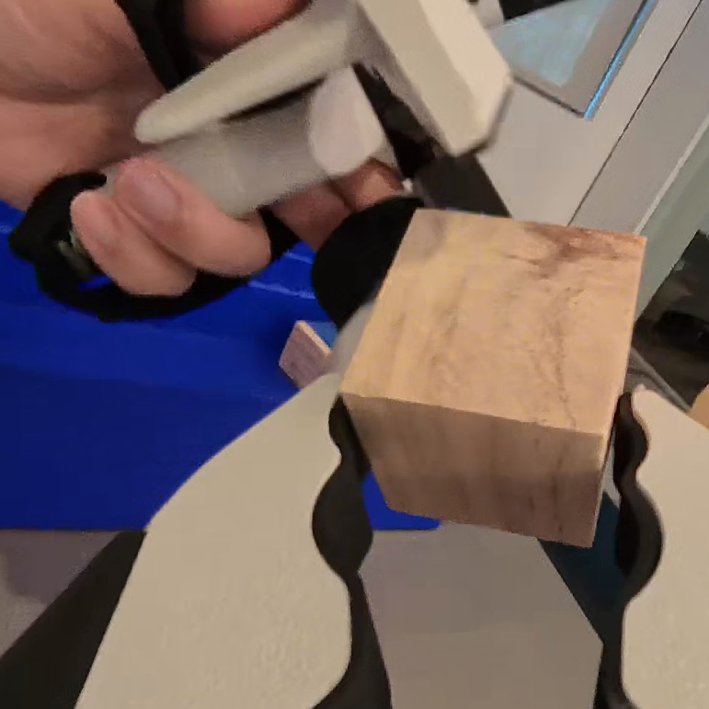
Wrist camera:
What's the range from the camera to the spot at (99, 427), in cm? 33.6
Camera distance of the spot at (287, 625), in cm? 7.7
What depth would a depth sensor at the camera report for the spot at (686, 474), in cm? 9.4
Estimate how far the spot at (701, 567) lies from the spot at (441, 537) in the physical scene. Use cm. 40.9
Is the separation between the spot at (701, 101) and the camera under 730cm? Yes.
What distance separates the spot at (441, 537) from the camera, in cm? 47.5
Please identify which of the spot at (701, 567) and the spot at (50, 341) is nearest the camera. spot at (701, 567)
